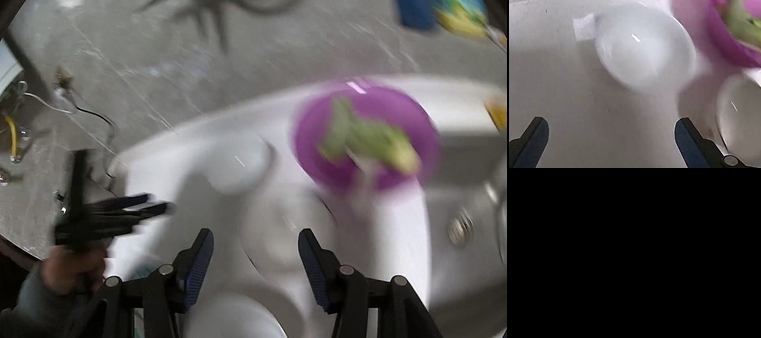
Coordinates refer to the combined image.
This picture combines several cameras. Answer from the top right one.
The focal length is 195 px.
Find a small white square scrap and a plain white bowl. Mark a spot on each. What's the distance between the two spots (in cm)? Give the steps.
Small white square scrap: at (584, 27), depth: about 25.7 cm
Plain white bowl: at (646, 49), depth: about 26.3 cm
Offset in the image plane: about 8.8 cm
Depth offset = 26.3 - 25.7 = 0.6 cm
Distance = sqrt(offset in the image plane^2 + depth offset^2) = sqrt(8.8^2 + 0.6^2) = 8.8 cm
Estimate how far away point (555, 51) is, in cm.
23.6
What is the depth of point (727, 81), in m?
0.273
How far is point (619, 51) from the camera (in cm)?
25.3
